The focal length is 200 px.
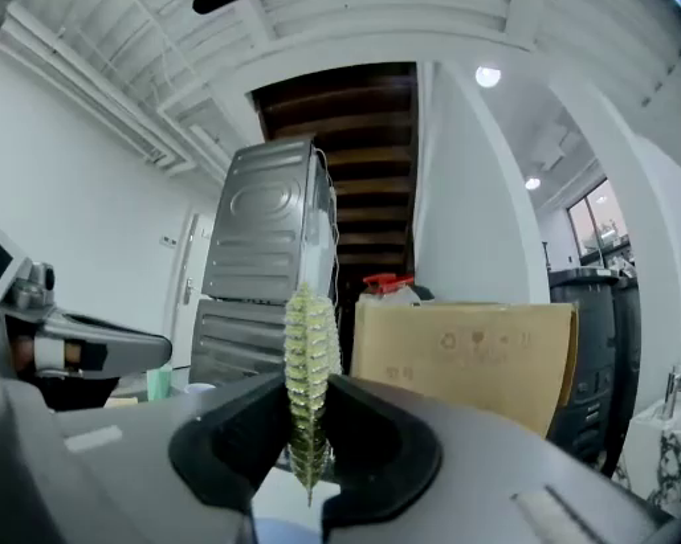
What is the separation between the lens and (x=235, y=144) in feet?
5.616

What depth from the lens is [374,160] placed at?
1.549 m

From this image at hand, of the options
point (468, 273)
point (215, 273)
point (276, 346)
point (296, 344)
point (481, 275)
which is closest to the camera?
point (296, 344)

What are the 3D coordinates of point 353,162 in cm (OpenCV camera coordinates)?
(12.2, -91.7, 157.1)

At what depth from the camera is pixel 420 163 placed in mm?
1547

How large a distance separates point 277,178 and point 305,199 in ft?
0.636

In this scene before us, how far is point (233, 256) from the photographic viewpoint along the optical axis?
77.8cm

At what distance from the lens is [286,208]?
79.6cm

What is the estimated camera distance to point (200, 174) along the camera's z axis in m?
2.028

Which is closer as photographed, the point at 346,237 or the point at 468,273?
the point at 468,273

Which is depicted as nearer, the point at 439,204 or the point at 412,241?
the point at 439,204

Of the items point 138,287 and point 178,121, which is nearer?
point 178,121

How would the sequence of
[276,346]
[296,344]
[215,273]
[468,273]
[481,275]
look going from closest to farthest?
[296,344]
[276,346]
[215,273]
[481,275]
[468,273]

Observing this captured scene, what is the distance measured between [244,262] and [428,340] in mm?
712

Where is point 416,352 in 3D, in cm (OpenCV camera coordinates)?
(15.0, 15.4, 36.7)

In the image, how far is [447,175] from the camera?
4.151ft

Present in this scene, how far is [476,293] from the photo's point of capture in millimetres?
935

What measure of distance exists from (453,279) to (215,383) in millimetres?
1424

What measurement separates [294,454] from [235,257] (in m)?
0.826

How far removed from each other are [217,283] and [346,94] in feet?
5.131

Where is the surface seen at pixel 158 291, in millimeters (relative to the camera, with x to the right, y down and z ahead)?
(-1973, 214, 1655)

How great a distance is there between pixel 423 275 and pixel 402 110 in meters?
1.495

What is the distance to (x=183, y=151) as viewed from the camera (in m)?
1.453
